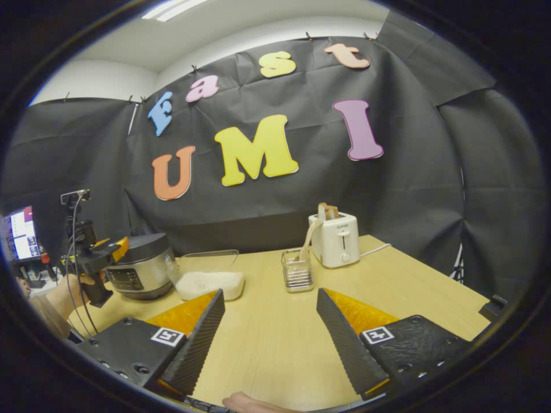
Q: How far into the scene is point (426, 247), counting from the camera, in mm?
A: I'd estimate 620 millimetres.
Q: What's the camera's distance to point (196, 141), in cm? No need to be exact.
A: Somewhere near 86 centimetres.
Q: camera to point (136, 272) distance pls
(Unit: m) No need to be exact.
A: It's roughly 0.37 metres from the lens.
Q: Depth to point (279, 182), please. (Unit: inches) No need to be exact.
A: Approximately 30 inches.
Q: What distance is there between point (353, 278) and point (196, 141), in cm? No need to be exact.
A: Looks like 96 centimetres.
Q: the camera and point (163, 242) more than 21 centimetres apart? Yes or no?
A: Yes.
